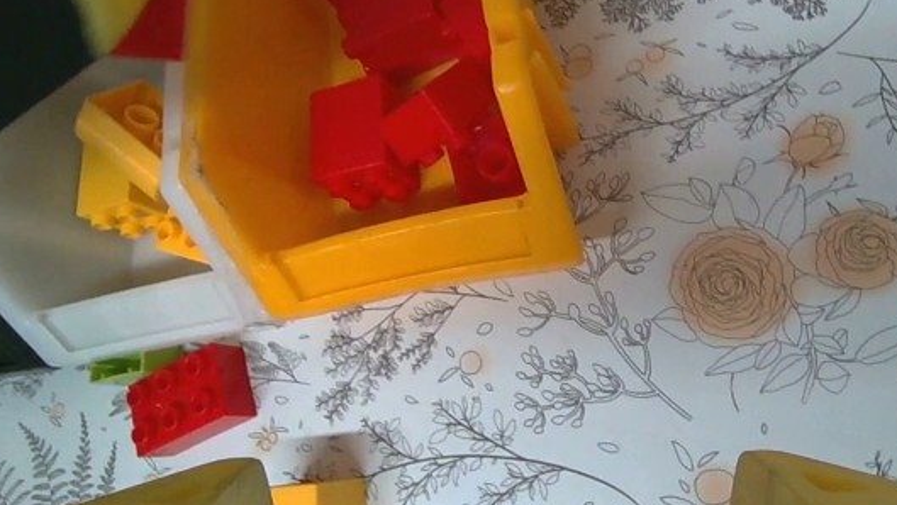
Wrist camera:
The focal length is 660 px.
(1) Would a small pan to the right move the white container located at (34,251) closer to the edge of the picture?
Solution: yes
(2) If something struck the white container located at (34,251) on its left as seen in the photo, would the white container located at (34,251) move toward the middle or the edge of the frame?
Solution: the middle
